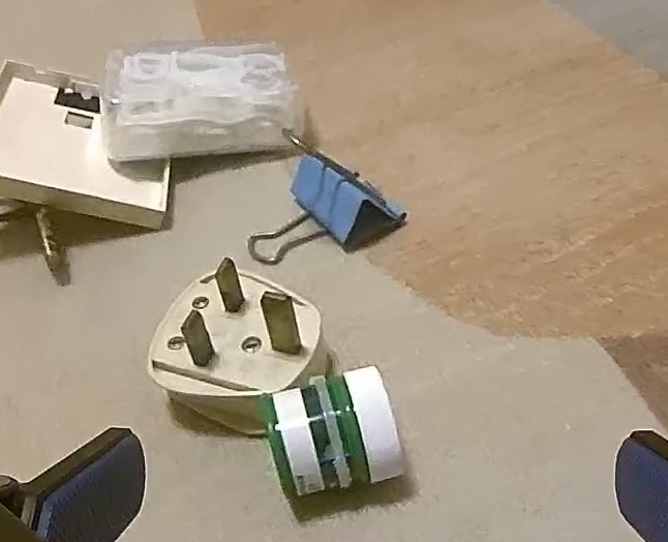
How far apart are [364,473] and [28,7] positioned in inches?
16.88

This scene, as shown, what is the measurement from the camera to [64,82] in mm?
340

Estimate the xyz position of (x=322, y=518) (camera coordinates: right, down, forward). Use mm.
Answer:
(-4, 68, 205)

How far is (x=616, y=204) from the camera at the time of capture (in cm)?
28.2

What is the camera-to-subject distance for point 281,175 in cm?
31.5

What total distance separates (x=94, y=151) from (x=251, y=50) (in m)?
0.084

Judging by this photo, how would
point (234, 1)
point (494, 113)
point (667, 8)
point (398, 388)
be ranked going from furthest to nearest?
point (234, 1)
point (667, 8)
point (494, 113)
point (398, 388)

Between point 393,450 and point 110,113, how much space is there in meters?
0.194

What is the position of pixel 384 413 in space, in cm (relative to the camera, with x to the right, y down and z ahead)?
(1.3, 3.6, 19.5)

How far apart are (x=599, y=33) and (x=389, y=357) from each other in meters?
0.239

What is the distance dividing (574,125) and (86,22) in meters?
0.302

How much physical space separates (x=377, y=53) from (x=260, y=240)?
143mm

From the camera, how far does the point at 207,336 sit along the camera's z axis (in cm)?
22.0

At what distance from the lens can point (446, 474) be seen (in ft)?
0.693

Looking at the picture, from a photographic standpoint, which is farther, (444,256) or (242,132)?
(242,132)

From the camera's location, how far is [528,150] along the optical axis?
12.27 inches

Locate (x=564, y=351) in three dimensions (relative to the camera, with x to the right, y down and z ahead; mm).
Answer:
(73, 26, 237)

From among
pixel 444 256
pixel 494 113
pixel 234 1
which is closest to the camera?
pixel 444 256

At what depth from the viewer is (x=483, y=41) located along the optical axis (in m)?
0.379

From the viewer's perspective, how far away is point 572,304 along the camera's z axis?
25.0cm

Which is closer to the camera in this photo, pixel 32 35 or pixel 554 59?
pixel 554 59

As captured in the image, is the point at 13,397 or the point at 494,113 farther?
the point at 494,113

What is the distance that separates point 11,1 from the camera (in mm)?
496
